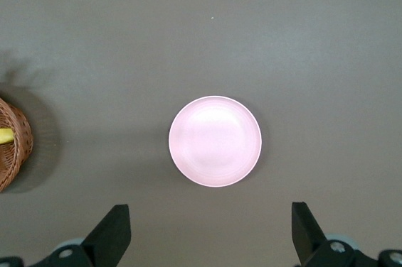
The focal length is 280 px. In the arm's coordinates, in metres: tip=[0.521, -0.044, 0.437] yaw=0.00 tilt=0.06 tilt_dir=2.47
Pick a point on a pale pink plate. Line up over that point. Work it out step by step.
Pale pink plate: at (214, 141)
Going straight down, the gripper lands at: (232, 121)
Offset right in the image ≈ -0.040 m
Offset up in the image ≈ -0.042 m
Image right, in the arm's axes = (cos(yaw), sin(yaw)) = (cos(0.00), sin(0.00)) = (1.000, 0.000)
Image up, in the arm's axes = (-sin(yaw), cos(yaw)) = (0.000, 1.000)
Move = offset right × image right + offset up × image up = -0.040 × (1.000, 0.000) + (-0.042) × (0.000, 1.000) = (-0.040, -0.042) m
New position = tip + move = (0.521, -0.044) + (-0.040, -0.042) = (0.481, -0.086) m
Length of the move = √((-0.040)² + (-0.042)²) = 0.058 m
Lined up already (within 0.02 m)? 0.058 ≥ 0.02, so no
